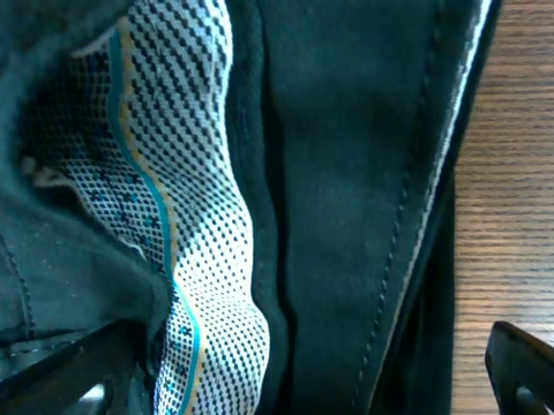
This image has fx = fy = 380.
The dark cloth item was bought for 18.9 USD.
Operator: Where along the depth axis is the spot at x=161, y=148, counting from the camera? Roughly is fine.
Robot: Roughly 3 in
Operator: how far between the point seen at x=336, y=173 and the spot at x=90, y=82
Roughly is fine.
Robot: Roughly 2 in
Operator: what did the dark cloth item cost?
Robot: 18.9 USD
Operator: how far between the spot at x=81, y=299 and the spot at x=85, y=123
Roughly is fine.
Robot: Roughly 2 in
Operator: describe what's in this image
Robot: A close-up of dark, stitched fabric folded over to show a white dotted lining with teal and yellowish stripes, on a brown streaked wood-look surface, with dark gripper parts at the lower edges.
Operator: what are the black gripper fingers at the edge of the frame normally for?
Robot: grasping and holding objects
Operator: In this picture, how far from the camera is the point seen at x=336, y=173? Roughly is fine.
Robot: Roughly 4 in
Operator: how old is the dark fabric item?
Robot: can't tell from the photo
